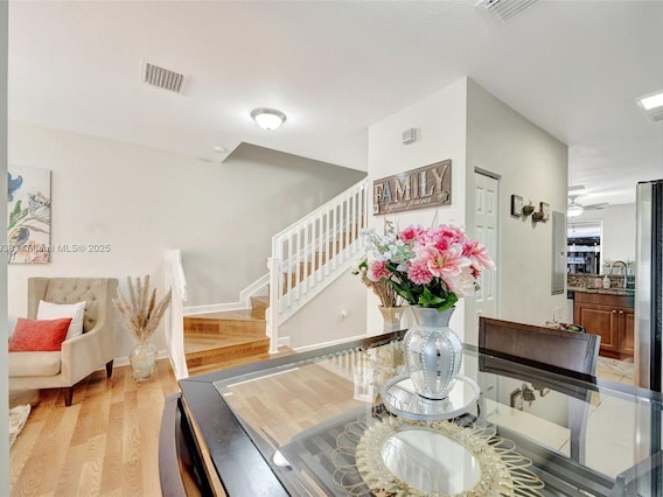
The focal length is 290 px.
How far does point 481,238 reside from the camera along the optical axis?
2304 mm

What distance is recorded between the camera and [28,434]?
2.05 metres

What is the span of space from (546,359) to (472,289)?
764mm

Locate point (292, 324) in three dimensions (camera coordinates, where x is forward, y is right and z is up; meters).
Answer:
(3.47, -0.46, -0.91)

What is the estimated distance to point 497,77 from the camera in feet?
7.00

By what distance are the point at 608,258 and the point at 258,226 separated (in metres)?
7.39

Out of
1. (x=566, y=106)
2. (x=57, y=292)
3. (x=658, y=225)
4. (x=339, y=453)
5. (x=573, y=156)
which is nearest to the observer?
(x=339, y=453)

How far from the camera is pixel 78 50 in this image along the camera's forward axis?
1.85 m

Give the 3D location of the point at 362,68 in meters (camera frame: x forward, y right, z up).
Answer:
(2.04, 0.22, 1.26)

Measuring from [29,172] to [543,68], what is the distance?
4667mm

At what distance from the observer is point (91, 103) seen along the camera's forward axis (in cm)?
252

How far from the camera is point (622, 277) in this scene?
4.37 metres

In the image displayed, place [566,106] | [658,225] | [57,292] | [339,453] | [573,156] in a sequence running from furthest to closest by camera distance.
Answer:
[573,156] → [57,292] → [566,106] → [658,225] → [339,453]

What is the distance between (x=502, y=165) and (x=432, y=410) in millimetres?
2300

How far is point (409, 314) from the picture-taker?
2509 millimetres

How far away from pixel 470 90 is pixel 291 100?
1420 millimetres

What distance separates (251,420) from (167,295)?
2.80 meters

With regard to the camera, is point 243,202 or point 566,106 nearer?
point 566,106

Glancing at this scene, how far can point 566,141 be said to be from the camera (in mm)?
3286

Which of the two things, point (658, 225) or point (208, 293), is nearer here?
point (658, 225)

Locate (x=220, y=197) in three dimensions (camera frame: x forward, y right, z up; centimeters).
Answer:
(407, -155, 70)

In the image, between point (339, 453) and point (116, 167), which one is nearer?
point (339, 453)

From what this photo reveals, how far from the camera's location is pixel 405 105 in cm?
251
